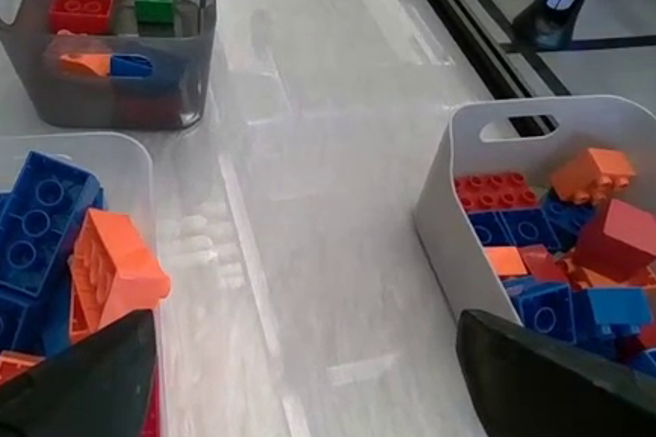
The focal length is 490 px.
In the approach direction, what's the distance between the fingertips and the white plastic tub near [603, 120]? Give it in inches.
9.0 in
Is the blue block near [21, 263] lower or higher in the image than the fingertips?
higher
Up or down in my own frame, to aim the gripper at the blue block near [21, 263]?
down
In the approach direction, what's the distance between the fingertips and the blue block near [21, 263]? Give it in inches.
4.6 in
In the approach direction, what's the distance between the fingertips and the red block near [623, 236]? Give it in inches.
6.3 in
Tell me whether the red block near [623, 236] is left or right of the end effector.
right
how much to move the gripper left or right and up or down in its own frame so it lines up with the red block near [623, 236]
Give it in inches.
7.6 in to the right, 1.1 in down
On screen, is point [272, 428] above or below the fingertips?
below
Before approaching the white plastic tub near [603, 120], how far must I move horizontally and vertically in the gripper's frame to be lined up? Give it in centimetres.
21.2 cm to the right, 2.7 cm up
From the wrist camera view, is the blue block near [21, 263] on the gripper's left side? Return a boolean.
true
